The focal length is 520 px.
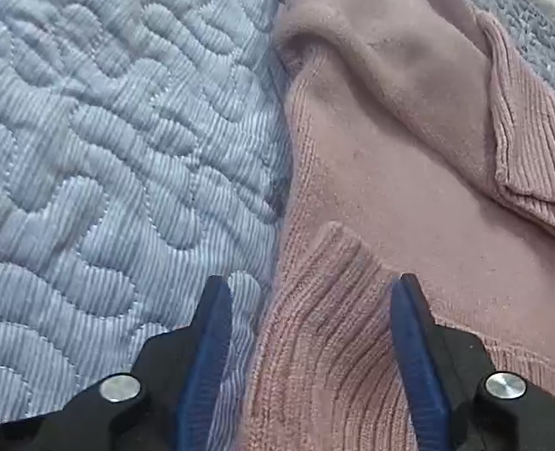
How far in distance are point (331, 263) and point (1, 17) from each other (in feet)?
0.496

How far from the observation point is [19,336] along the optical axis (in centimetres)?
13.5

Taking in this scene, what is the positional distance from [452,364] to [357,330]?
10.1 centimetres

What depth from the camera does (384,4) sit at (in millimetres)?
282

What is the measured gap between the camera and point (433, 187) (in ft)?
0.931

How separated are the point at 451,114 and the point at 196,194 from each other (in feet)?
0.593

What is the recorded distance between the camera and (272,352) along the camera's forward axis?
0.169 m

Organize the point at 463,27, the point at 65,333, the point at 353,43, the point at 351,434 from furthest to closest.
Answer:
the point at 463,27, the point at 353,43, the point at 351,434, the point at 65,333

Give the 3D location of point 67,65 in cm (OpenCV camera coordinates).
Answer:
(-7.6, -5.5, 17.0)

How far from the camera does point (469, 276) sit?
27.4cm

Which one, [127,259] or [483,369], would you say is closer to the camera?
[483,369]

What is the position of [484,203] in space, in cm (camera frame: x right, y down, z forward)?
(13.1, -1.2, 31.5)

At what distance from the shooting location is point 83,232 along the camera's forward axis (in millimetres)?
158

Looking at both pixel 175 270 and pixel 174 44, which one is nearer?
pixel 175 270

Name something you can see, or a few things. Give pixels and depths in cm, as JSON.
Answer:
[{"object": "ribbed hem", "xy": [336, 392], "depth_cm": 17.7}, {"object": "pink knit sweater", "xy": [396, 121], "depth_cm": 28.2}]

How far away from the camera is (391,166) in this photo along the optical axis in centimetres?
26.4

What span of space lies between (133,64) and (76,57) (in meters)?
0.025

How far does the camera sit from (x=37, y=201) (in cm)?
14.9
